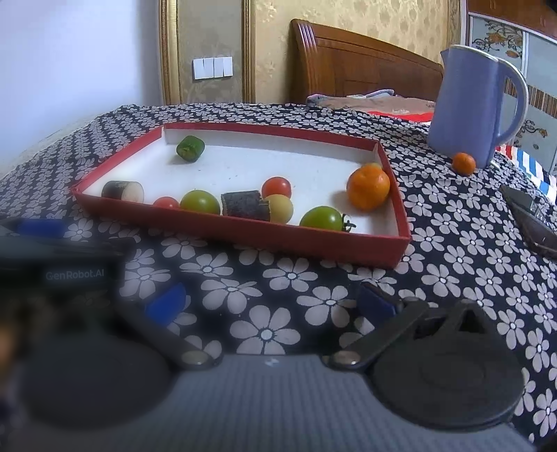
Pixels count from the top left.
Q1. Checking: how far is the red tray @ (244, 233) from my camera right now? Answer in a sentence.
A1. That's 0.191 m.

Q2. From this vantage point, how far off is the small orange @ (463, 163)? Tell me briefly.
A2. Roughly 0.332 m.

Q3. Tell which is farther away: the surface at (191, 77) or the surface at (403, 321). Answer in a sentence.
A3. The surface at (191, 77) is further.

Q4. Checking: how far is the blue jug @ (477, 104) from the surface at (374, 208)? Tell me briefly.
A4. 0.359 m or so.

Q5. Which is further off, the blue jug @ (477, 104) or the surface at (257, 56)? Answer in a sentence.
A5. I'd go with the surface at (257, 56).

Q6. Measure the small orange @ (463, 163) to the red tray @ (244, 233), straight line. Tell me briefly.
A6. Best guess: 0.378 m.

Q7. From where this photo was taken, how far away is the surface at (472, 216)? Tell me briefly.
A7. 0.243 m from the camera.

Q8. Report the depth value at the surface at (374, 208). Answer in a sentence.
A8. I'd say 0.233 m.

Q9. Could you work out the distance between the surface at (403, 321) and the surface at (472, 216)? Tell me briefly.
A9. Roughly 0.268 m in a straight line.

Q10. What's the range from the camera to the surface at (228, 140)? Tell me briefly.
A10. Estimated at 0.353 m.

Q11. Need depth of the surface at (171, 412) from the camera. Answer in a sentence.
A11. I'd say 0.037 m.

